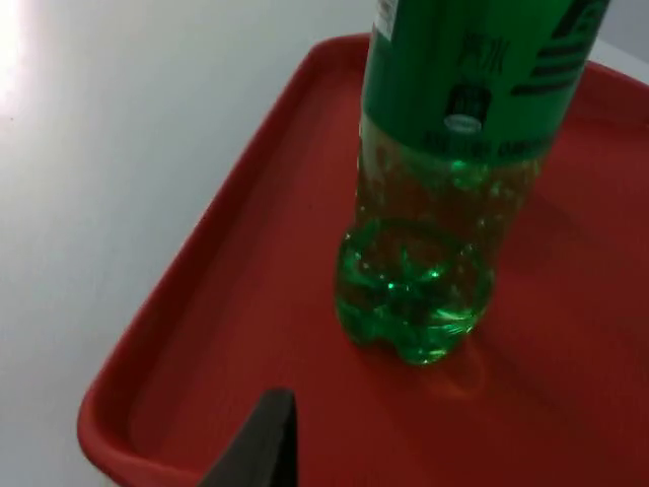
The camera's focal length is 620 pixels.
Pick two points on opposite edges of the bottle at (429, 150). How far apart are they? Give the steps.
True size ≈ 5.7 cm
Edges: (360, 123), (530, 190)
Size in pixels = √((530 - 360)² + (190 - 123)²) = 183 px
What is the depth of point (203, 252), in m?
0.265
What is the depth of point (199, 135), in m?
0.350
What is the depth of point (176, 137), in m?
0.346
